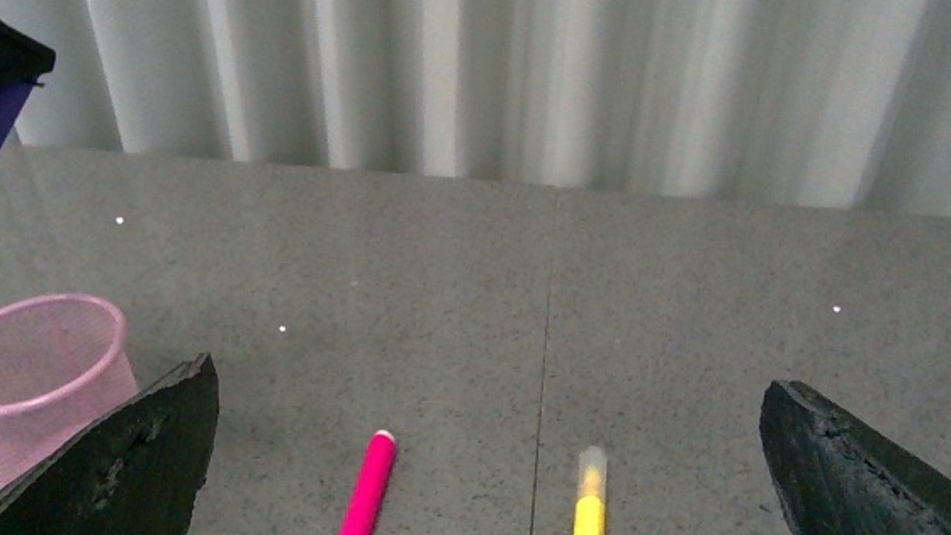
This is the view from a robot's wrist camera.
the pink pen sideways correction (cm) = left: 4.8
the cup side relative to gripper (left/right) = left
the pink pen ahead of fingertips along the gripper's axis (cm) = 15.1
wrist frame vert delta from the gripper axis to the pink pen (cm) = down: 22.8
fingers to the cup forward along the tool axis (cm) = 21.5
